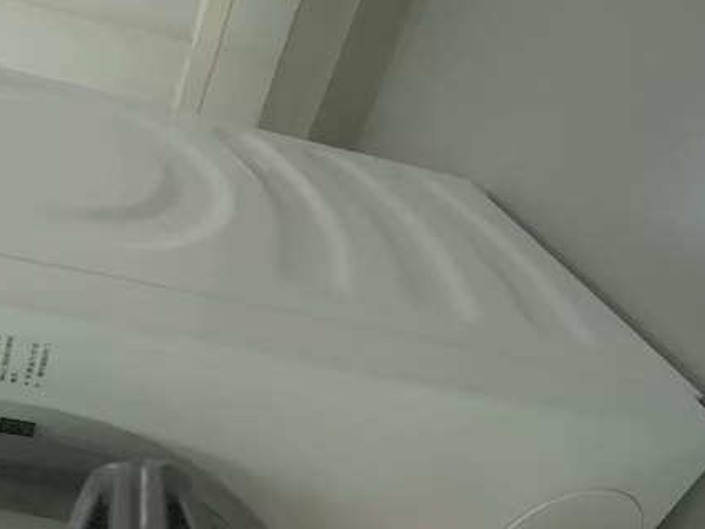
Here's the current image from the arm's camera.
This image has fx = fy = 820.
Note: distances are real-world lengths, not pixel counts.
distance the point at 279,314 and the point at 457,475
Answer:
My estimate is 16.2 centimeters.
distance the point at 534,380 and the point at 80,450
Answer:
My estimate is 29.4 centimeters.
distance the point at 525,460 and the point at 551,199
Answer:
My estimate is 39.0 centimeters.
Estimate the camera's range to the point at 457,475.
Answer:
Its depth is about 56.3 centimeters.
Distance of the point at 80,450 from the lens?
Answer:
Looks like 44.2 centimeters.
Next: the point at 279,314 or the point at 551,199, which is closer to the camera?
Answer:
Looks like the point at 279,314.
